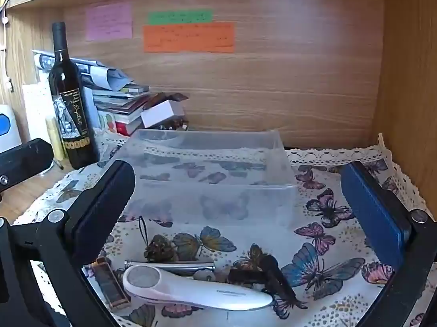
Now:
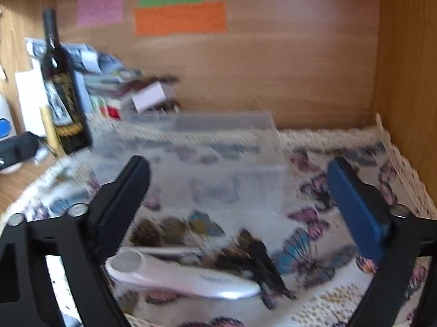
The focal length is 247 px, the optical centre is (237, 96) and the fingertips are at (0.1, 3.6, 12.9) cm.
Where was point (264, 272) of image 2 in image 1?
[275, 284]
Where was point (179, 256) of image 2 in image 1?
[193, 271]
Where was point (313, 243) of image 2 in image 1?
[320, 256]
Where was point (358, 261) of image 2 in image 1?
[363, 273]
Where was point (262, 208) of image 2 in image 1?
[271, 224]
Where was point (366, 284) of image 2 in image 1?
[376, 291]
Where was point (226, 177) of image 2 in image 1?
[235, 194]
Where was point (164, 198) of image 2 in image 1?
[175, 214]
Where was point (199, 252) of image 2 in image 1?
[213, 267]
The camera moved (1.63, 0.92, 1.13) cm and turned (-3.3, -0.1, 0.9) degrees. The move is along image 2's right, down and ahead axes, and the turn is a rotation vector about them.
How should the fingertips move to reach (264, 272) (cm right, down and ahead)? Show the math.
Match in image 1: (275, 284)
Lens distortion: too large to triangulate
Depth ≈ 19.2 cm
Right of the camera ≈ 2.6 cm
Down from the camera ≈ 17.0 cm
From the fingertips = (right, down, depth) - fingertips = (2.6, 17.0, 19.2) - (0.1, 3.6, 12.9) = (2.5, 13.4, 6.3) cm
Between the fingers? no
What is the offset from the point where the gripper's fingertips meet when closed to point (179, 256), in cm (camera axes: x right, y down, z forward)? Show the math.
Match in image 1: (193, 271)
Lens distortion: too large to triangulate
Depth ≈ 21.3 cm
Right of the camera ≈ -6.1 cm
Down from the camera ≈ 16.8 cm
From the fingertips = (right, down, depth) - fingertips = (-6.1, 16.8, 21.3) - (0.1, 3.6, 12.9) = (-6.2, 13.2, 8.4) cm
Between the fingers? no
